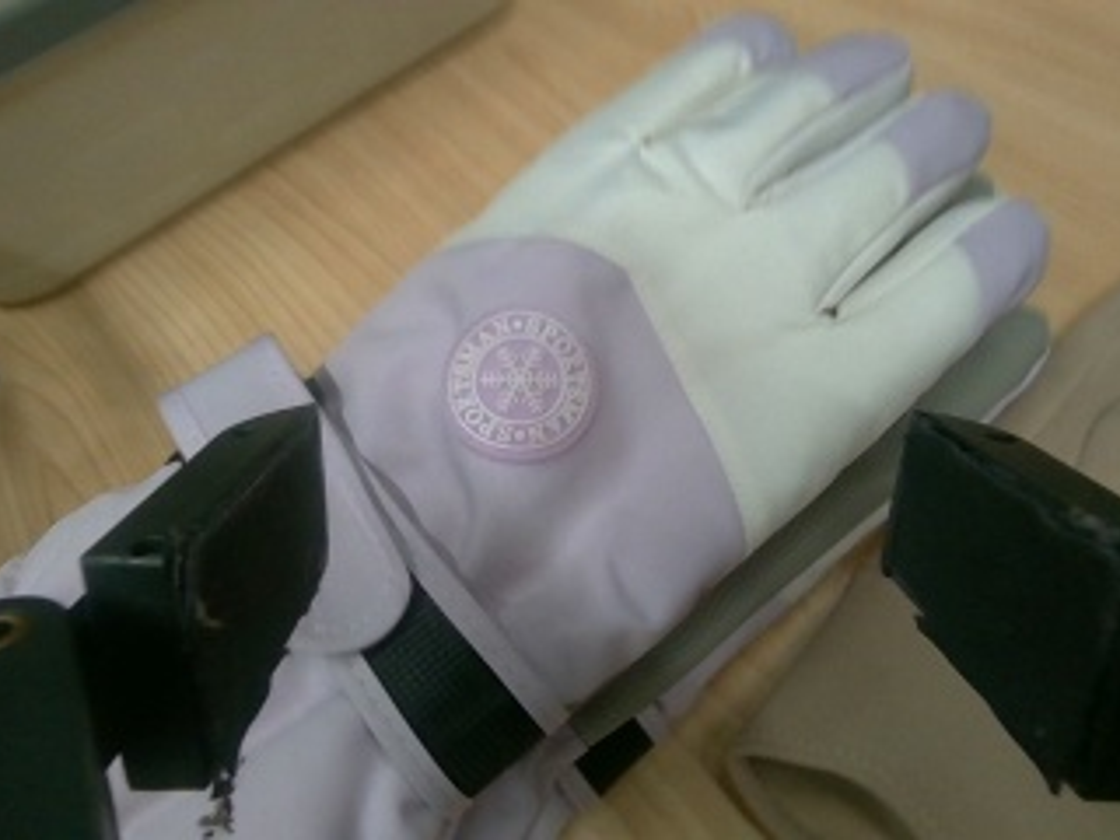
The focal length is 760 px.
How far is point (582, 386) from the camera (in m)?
0.14
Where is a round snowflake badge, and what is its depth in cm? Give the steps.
Location: (519, 383)
Endpoints: (521, 313), (521, 460)
Apparent size = 460 - 313 = 147 px
Physical size: about 2.8 cm
Distance = focal length * physical size / apparent size = 760 * 2.8 / 147 = 14.5 cm
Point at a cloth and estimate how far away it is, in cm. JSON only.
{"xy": [873, 754], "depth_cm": 15.6}
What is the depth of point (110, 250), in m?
0.27
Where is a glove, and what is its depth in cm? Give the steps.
Location: (628, 372)
Endpoints: (410, 274), (718, 575)
Apparent size = sqrt((718 - 410)^2 + (575 - 274)^2) = 431 px
Physical size: about 8.8 cm
Distance = focal length * physical size / apparent size = 760 * 8.8 / 431 = 15.5 cm
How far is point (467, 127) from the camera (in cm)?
28.4
